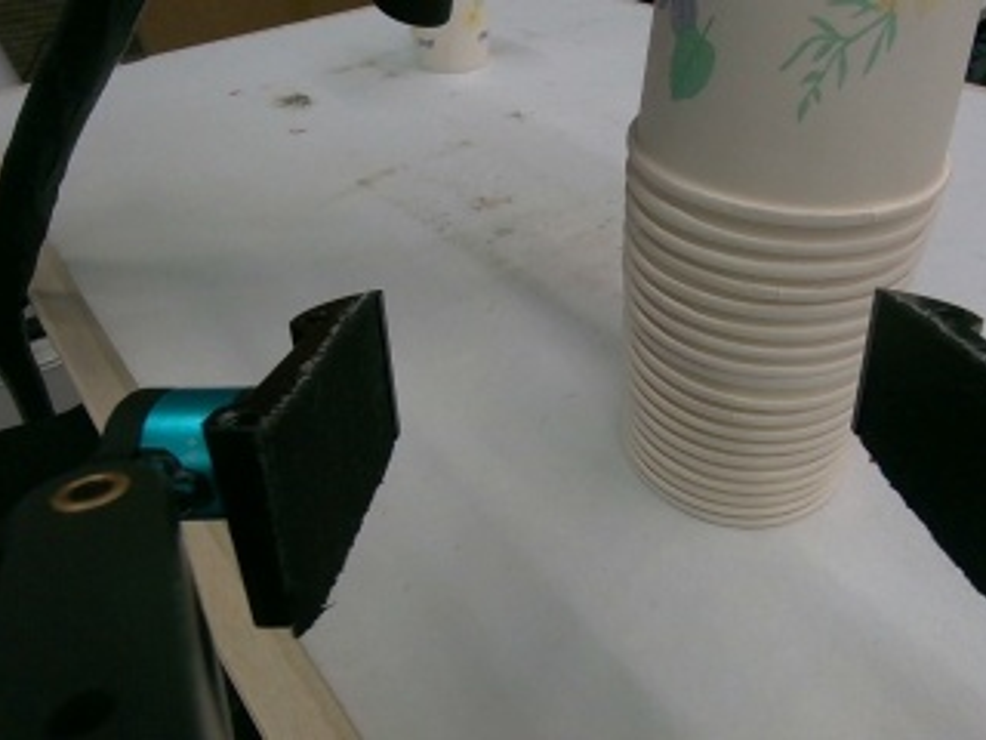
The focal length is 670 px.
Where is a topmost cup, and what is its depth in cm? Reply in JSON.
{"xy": [802, 87], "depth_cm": 12.0}
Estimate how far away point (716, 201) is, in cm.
13.5
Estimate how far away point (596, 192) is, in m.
0.343
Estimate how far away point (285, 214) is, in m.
0.334
